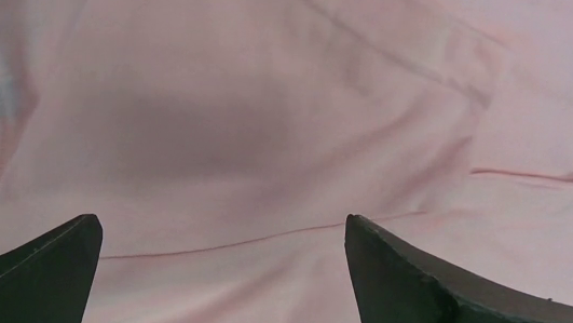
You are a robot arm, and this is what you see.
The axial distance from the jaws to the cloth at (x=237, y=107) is 0.055 m.
